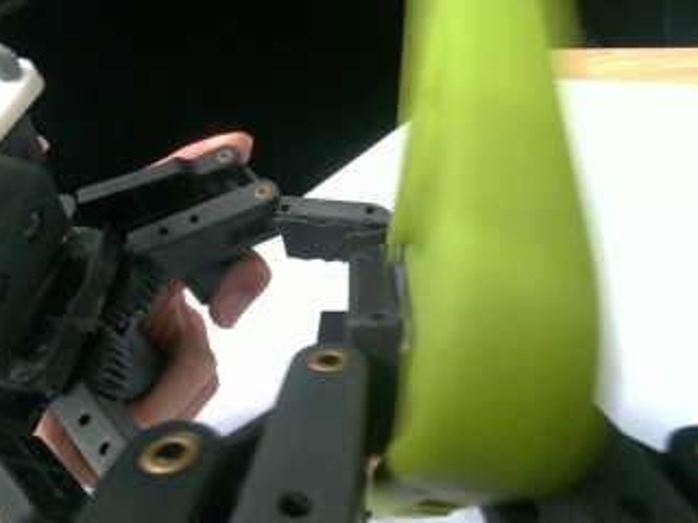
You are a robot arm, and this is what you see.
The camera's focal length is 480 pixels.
the case seen at (489, 271) distance to camera	5.0 cm
depth reading for point (160, 175)	15.3 cm
point (241, 345) camera distance	38.0 cm
